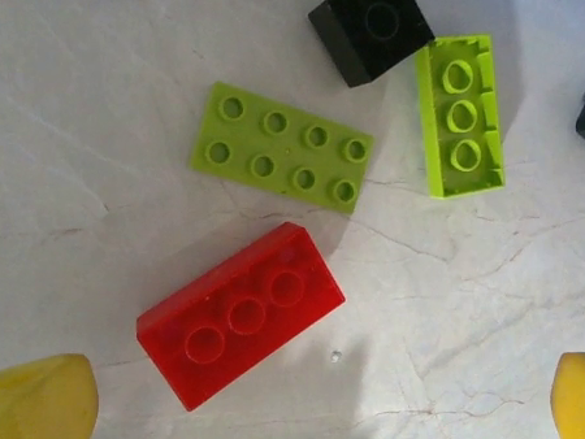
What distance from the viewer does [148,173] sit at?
0.180 m

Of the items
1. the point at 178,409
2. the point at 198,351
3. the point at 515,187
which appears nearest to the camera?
the point at 198,351

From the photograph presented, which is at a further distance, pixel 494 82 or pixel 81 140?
pixel 494 82

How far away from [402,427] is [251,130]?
0.143m

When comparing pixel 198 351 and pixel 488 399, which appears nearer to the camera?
pixel 198 351

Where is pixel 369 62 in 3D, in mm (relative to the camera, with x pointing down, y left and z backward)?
(-55, -27, -174)

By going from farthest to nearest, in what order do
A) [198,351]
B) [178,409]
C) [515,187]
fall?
[515,187]
[178,409]
[198,351]

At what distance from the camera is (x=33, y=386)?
8.0cm

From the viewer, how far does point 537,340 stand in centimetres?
24.1

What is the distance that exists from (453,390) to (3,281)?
18.4cm

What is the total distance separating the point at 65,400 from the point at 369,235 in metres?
0.141

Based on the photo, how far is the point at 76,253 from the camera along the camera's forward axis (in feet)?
0.578

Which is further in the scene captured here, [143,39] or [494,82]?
[494,82]

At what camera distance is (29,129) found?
16.7 centimetres

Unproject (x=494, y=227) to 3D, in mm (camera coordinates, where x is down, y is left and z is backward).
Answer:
(4, -91, -226)

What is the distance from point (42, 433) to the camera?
81mm

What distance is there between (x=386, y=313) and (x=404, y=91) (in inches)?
3.64

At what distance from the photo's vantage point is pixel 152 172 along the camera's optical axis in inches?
7.09

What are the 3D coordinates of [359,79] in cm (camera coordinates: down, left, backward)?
(-5.1, -2.4, -18.2)

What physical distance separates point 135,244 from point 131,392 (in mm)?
53

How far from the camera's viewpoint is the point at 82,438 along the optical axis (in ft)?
0.310

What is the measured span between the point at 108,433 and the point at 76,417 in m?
0.107

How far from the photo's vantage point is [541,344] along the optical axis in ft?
0.792
